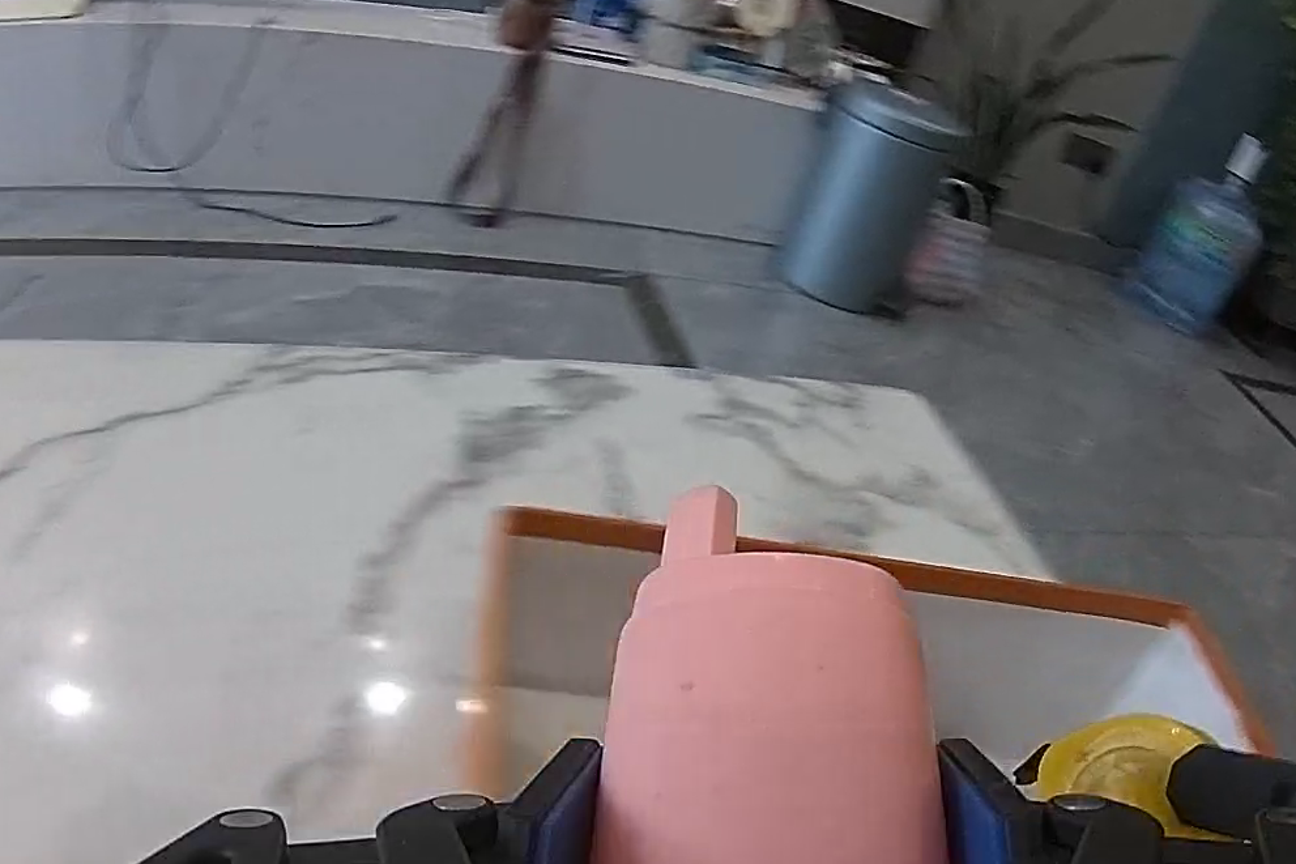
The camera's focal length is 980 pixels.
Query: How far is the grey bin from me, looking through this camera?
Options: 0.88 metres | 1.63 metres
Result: 1.63 metres
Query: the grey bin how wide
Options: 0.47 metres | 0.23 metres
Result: 0.23 metres
